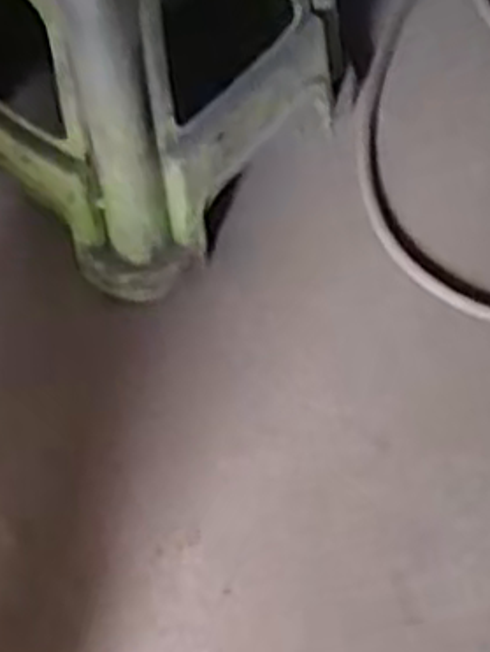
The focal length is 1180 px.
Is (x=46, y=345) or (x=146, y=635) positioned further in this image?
(x=46, y=345)

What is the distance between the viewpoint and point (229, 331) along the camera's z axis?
1.169 metres

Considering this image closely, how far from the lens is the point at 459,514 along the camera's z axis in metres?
1.117

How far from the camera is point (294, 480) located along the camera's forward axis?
111.6 centimetres

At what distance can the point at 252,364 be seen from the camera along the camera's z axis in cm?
115.2

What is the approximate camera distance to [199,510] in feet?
3.619

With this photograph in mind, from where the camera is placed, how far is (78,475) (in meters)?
1.136

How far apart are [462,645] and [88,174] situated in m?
0.551

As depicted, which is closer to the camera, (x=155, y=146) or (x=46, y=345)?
(x=155, y=146)

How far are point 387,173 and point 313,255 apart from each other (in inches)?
8.18

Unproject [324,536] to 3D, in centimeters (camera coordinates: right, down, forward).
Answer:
(7.4, 19.7, 110.3)

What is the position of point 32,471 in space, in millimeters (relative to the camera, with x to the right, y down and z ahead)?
(-208, 143, 1149)

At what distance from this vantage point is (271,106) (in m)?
1.129

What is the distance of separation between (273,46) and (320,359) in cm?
30.1

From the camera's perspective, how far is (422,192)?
135.5 centimetres

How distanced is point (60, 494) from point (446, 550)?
37.0 cm

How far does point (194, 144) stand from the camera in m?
1.108

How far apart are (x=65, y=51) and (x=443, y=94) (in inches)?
21.25

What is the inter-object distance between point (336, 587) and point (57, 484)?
0.936ft

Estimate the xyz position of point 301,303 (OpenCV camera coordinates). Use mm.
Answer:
(56, -23, 1176)
